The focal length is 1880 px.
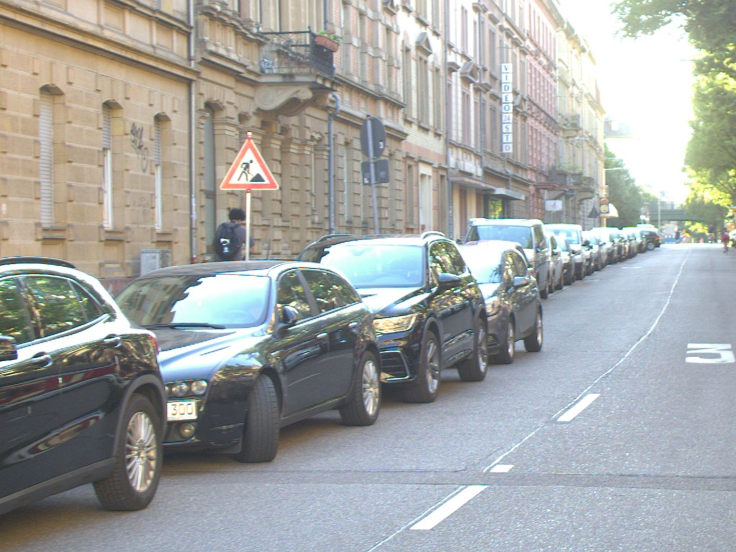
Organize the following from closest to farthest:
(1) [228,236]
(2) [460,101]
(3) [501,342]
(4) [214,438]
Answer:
(4) [214,438] < (3) [501,342] < (1) [228,236] < (2) [460,101]

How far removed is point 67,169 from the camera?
92.9 feet

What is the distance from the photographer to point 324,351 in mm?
14777

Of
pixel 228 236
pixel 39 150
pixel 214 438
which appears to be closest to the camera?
pixel 214 438

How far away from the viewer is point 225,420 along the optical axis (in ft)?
42.4

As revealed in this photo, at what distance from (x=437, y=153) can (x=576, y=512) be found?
171ft

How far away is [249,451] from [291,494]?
137 cm

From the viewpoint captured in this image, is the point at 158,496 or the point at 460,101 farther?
the point at 460,101

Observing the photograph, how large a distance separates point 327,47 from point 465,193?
79.6ft

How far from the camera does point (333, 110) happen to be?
4538 centimetres

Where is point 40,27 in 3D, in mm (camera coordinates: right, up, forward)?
(-4592, 3464, 26473)

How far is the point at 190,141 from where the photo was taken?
112ft

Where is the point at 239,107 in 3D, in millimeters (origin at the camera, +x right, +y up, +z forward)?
(-2525, 3291, 36935)

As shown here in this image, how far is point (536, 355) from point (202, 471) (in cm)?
1291

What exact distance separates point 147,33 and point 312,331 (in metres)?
17.9

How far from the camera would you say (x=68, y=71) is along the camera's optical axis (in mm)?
27689

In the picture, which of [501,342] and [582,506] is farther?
[501,342]

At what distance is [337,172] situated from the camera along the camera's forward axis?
4632 centimetres

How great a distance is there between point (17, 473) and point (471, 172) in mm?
61049

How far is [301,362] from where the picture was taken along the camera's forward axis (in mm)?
13998

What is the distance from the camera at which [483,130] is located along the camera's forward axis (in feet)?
246

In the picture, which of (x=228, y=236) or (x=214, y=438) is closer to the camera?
(x=214, y=438)

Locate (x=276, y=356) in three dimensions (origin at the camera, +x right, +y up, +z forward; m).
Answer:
(-0.66, -0.57, 13.56)
